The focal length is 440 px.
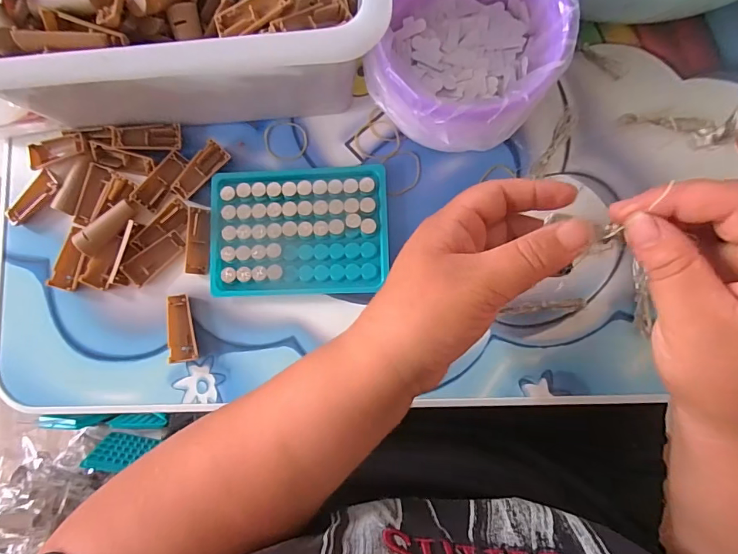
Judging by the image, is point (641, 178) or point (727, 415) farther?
point (641, 178)

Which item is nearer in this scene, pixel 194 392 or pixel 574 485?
pixel 194 392

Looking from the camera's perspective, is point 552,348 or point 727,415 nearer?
point 727,415

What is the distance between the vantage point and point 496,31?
28.9 centimetres

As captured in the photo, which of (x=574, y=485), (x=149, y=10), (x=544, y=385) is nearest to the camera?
(x=149, y=10)

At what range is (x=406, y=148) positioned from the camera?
0.330 meters

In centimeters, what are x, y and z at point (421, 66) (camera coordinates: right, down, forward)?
(3.3, -13.8, 28.8)

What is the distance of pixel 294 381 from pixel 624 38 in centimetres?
34.3

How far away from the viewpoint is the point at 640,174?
0.323 metres

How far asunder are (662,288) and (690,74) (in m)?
0.229

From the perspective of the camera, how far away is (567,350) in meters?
0.313

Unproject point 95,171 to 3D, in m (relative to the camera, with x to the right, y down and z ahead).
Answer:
(-0.216, -0.083, 0.328)

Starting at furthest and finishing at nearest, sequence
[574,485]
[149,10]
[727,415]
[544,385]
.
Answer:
[574,485]
[544,385]
[149,10]
[727,415]

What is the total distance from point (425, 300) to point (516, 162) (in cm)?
17.7

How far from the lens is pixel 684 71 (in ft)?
1.104

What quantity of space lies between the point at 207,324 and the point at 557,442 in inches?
11.72

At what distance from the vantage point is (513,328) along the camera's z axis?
1.032 feet

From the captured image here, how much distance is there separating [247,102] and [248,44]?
0.249ft

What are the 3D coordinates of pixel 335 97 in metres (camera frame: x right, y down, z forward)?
(-0.026, -0.131, 0.318)

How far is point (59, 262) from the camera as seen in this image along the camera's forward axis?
0.317m

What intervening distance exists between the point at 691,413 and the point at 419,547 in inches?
5.53

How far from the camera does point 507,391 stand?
0.309 metres

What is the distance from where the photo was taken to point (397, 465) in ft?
1.157
